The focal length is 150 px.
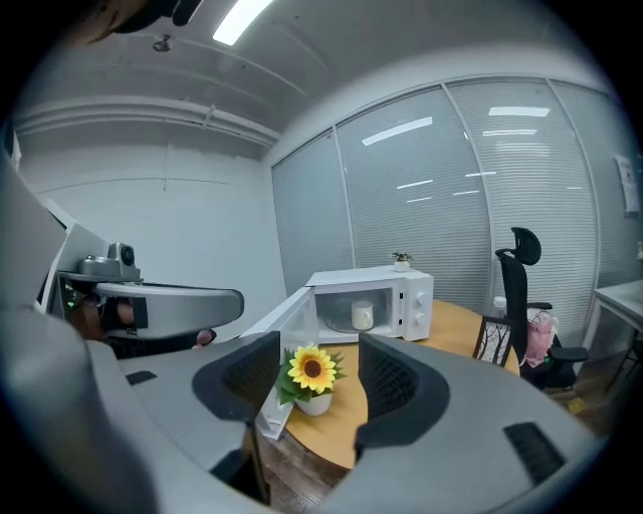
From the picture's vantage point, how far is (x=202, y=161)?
139.9 centimetres

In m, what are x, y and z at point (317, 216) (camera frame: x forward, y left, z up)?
(1.552, 0.018, 0.440)

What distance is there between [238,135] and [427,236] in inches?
90.57

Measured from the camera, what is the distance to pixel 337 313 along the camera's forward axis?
0.722 m

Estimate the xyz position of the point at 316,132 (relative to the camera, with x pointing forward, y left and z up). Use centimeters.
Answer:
(137.9, 3.0, 138.5)

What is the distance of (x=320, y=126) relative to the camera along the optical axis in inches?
53.59

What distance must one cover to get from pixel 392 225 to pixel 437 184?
459mm

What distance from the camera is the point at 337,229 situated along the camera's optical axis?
1433 mm

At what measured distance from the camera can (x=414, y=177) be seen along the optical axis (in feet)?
3.124

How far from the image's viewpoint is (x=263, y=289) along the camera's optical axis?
1.866 meters

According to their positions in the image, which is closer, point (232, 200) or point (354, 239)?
point (354, 239)

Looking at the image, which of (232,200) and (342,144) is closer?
(342,144)

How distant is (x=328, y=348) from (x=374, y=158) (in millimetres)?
1404

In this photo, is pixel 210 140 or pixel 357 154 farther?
pixel 210 140

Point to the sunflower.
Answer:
(313, 369)

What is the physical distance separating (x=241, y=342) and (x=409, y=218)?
1.247m

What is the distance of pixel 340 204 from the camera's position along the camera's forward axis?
1377 millimetres

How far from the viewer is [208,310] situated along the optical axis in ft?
0.288
